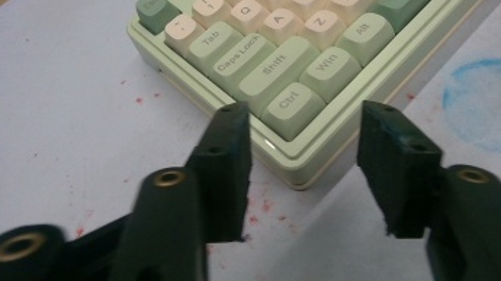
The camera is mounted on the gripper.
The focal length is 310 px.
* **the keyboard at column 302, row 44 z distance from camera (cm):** 13.8
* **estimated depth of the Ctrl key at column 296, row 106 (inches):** 4.9
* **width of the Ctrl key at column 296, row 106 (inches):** 0.9
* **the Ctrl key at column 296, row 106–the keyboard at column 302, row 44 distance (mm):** 32
